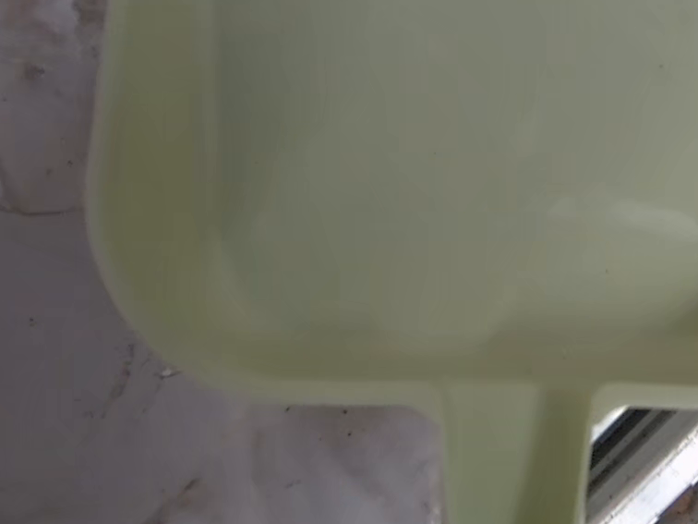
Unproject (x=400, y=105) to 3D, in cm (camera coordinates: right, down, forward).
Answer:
(1.0, -2.6, 11.3)

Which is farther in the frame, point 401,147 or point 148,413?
point 148,413

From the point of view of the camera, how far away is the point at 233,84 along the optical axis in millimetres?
119

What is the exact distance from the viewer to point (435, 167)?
4.36 inches

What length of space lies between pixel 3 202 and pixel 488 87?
116mm

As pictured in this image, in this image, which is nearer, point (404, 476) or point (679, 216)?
point (679, 216)

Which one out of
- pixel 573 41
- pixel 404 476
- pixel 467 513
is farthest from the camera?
pixel 404 476

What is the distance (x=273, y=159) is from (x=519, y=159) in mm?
43

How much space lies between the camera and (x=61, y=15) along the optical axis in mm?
157

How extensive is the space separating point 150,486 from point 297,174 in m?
0.09

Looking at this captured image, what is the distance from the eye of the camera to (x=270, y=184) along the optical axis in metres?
0.12

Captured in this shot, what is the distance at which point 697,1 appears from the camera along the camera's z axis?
102 millimetres

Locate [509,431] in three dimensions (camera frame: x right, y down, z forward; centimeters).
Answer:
(2.2, 2.2, 8.2)

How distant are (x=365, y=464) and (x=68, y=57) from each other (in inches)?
4.26

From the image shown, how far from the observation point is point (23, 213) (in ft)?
0.54

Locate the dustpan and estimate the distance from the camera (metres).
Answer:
(496, 65), 0.110 metres

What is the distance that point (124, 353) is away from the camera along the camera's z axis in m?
0.16

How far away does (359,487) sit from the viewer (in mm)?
154
